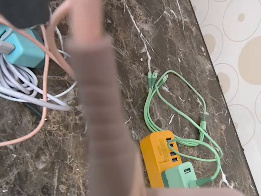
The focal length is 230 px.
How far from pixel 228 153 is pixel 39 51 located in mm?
393

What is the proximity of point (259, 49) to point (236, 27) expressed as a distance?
3.38 inches

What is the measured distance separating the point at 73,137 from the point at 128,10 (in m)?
0.279

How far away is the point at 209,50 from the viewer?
0.627 m

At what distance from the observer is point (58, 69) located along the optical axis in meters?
0.354

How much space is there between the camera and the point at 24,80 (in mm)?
303

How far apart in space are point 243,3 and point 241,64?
0.135 metres

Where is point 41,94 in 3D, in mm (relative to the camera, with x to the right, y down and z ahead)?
(-110, -1, 324)

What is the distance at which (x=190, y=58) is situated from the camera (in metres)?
0.534

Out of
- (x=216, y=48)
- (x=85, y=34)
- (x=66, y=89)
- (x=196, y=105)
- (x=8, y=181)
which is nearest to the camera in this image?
(x=85, y=34)

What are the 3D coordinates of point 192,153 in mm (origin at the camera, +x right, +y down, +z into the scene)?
(119, 98, 413)

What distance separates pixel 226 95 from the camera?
580 millimetres

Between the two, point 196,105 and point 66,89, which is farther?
point 196,105

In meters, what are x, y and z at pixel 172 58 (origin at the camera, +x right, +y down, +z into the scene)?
(0.092, -0.076, 0.496)

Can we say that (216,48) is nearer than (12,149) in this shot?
No

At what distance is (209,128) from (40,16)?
1.382 feet

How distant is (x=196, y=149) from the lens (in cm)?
42.3

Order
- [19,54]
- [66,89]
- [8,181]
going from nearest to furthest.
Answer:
[8,181], [19,54], [66,89]

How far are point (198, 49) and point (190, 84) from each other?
12.1cm

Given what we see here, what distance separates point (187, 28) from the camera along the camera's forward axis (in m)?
0.578

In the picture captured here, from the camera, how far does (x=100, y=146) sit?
1.79 inches

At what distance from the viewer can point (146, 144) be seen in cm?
35.1

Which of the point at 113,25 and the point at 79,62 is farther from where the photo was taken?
the point at 113,25
